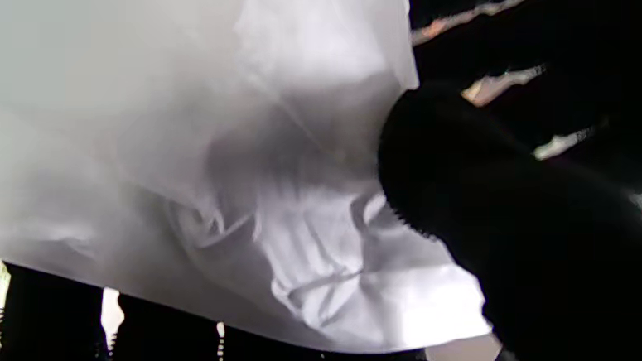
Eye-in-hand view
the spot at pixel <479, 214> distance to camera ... 0.071 meters
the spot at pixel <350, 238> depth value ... 0.108 meters
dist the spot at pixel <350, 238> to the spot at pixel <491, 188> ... 0.043 meters
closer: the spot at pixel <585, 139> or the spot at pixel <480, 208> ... the spot at pixel <480, 208>
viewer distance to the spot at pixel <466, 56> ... 0.156 meters
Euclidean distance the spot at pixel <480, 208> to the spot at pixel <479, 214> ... 0.001 meters
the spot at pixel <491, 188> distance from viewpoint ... 0.072 meters
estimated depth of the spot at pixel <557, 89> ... 0.152 meters
